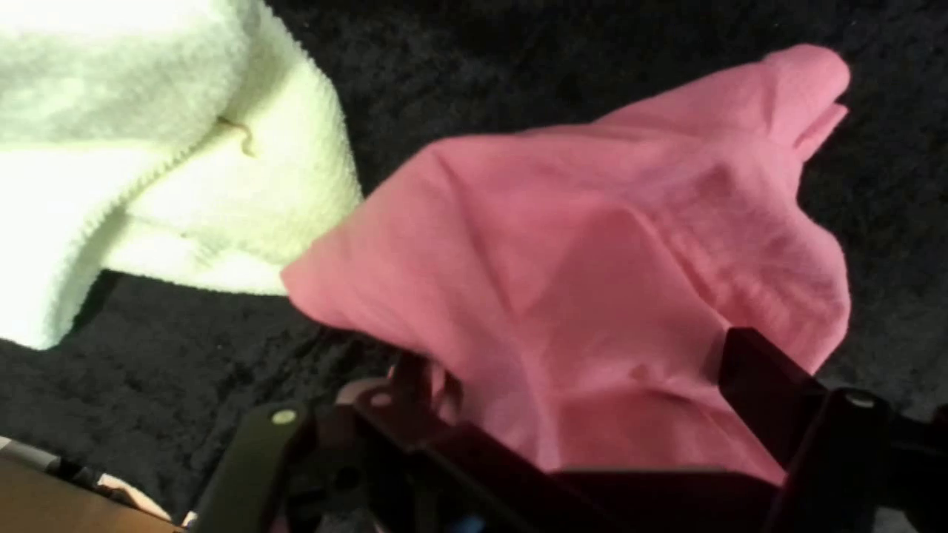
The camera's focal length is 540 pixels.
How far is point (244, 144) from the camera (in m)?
0.141
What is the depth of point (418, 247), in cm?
14.7
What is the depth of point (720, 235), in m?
0.159
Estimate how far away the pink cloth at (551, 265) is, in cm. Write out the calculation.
True size ~ 16.3 cm
Edge pixels: (289, 266), (845, 264)
Size in the image = sqrt((845 - 289)**2 + (266 - 264)**2) = 556 px
Depth = focal length * true size / size in the image = 540 * 16.3 / 556 = 15.8 cm
